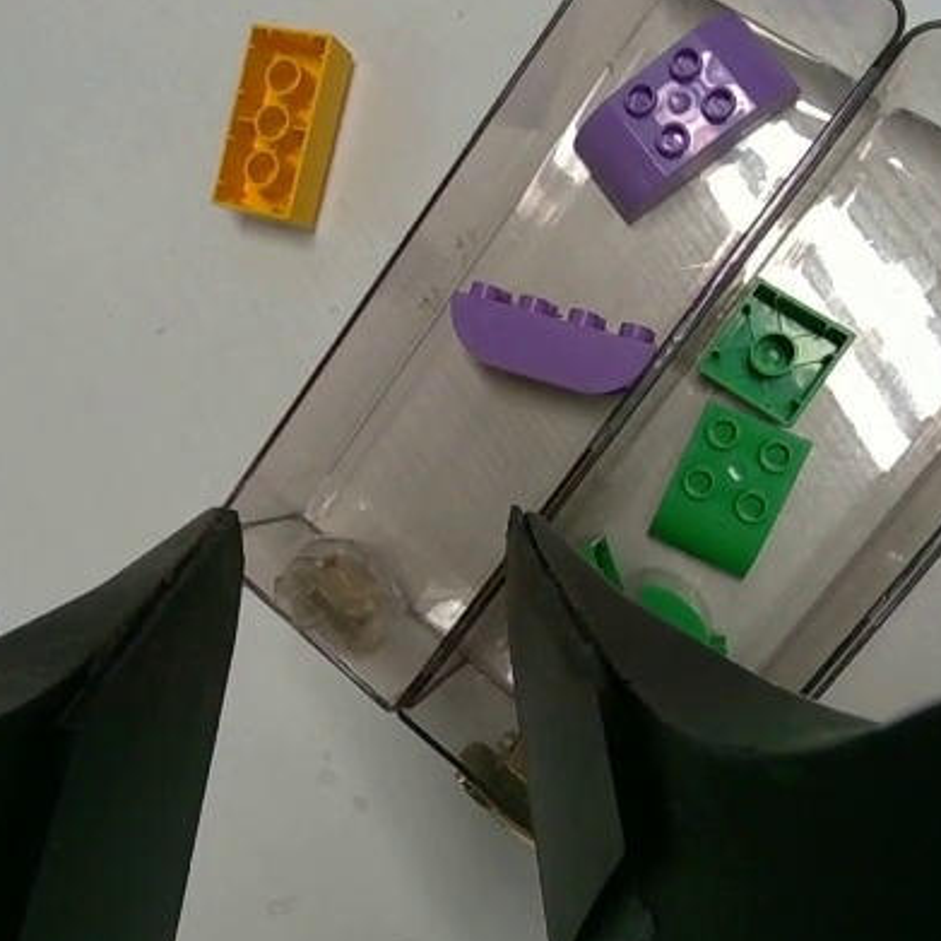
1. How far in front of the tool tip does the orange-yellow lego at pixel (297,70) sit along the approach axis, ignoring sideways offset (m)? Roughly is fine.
0.22 m.
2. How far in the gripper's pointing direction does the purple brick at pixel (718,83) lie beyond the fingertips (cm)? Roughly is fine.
17 cm.
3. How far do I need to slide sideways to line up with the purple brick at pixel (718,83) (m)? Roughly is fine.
Right 0.09 m.
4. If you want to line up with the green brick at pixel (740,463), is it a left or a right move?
Right.
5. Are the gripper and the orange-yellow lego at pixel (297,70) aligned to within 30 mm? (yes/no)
No.
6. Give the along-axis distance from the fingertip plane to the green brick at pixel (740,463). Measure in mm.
85 mm.
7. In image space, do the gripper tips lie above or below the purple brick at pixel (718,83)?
Below.
